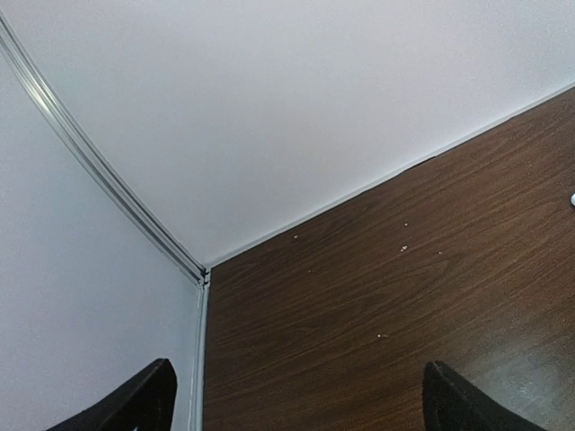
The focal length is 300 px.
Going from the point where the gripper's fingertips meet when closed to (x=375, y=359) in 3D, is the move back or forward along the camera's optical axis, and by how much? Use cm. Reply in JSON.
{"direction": "forward", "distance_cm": 23.2}

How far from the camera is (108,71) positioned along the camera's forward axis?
1.326 ft

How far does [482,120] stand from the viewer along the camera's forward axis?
20.65 inches

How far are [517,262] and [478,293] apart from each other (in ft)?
0.225

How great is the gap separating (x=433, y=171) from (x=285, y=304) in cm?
35.3

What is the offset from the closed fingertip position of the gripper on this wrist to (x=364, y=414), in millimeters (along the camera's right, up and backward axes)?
(75, -156, -189)

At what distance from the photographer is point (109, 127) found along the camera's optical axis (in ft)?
1.511

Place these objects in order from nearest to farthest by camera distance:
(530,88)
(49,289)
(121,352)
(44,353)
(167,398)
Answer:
1. (167,398)
2. (44,353)
3. (49,289)
4. (121,352)
5. (530,88)

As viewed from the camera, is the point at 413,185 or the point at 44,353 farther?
the point at 413,185

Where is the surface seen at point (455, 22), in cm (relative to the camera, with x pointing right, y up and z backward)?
(29.5, 37.2, -42.0)

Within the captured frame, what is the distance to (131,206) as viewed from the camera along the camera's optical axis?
528mm

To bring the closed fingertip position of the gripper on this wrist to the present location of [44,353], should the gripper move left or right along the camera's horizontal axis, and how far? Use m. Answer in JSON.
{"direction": "left", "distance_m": 0.291}

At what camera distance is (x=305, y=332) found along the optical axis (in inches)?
15.85

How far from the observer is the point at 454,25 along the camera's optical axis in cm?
42.3

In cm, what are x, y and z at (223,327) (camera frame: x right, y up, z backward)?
(-12.2, -17.4, -48.4)

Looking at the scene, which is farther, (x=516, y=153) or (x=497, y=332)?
(x=516, y=153)

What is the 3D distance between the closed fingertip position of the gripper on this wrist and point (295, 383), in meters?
0.298

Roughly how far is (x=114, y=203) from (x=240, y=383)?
0.397 metres

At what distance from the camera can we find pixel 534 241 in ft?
1.032

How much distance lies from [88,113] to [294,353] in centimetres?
53.3

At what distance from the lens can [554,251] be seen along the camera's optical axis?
287mm

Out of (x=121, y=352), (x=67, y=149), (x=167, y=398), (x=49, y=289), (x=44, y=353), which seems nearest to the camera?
(x=167, y=398)

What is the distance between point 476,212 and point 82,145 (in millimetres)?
674

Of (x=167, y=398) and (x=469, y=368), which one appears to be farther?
(x=469, y=368)

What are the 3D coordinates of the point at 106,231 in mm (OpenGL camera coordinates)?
(-328, -12, -456)

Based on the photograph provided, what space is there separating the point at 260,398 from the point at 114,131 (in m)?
0.502

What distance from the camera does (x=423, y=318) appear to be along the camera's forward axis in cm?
33.3
